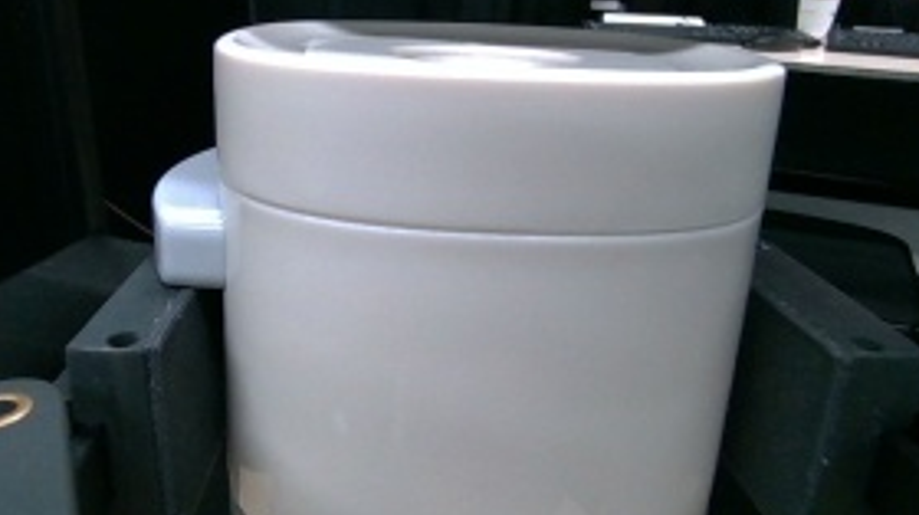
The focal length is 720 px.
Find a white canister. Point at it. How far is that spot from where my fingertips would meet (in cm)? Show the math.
Where the fingertips would meet: at (452, 254), depth ≈ 11.2 cm
White canister: at (490, 313), depth ≈ 6.1 cm
Forward = object depth − fingertip depth = 6.1 − 11.2 = -5.1 cm
Right of the fingertips ≈ -0.1 cm
Down from the fingertips ≈ 0.2 cm
Distance = √(forward² + right² + down²) = √((-5.1)² + (-0.1)² + 0.2²) = 5.1 cm
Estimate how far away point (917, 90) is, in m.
0.85
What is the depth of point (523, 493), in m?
0.07
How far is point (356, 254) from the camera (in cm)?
6.2
